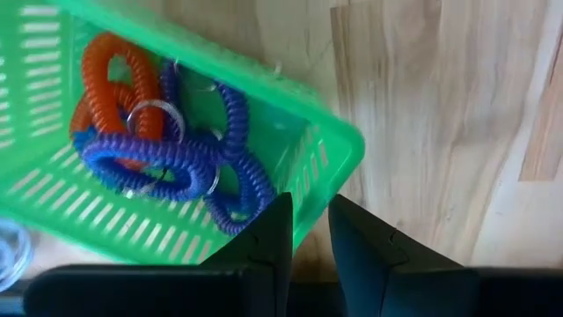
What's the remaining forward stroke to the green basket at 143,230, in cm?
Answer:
3.5 centimeters
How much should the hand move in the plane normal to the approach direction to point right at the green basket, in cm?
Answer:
8.6 centimeters to the left; 3.3 centimeters down
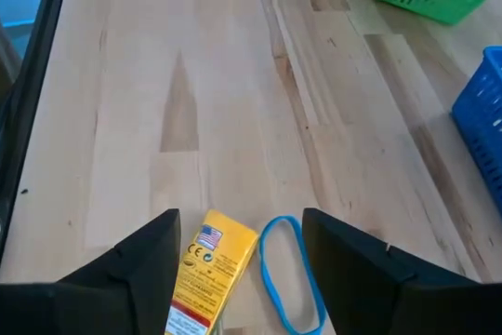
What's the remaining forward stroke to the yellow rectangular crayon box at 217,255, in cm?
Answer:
6.0 centimeters
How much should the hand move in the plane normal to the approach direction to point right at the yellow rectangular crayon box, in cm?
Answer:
1.1 centimeters to the left; 6.1 centimeters down
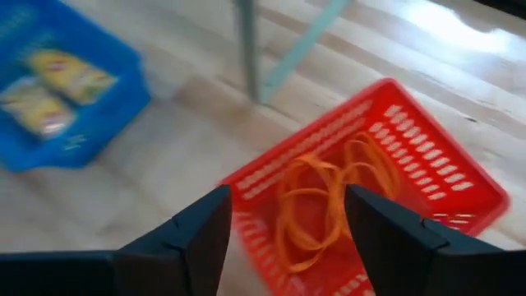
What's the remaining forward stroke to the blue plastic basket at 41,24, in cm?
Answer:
18.3 centimeters
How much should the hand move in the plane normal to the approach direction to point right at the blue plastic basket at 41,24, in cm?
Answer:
23.0 centimeters to the left; 7.7 centimeters up
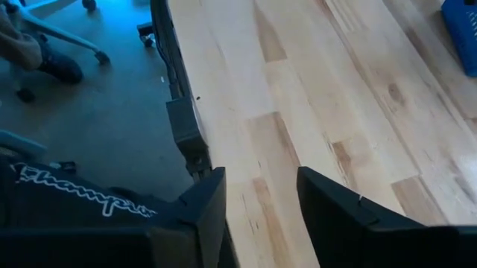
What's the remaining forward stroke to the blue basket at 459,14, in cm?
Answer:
27.1 centimeters
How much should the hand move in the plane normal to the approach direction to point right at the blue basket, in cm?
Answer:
28.6 centimeters to the right; 9.3 centimeters up
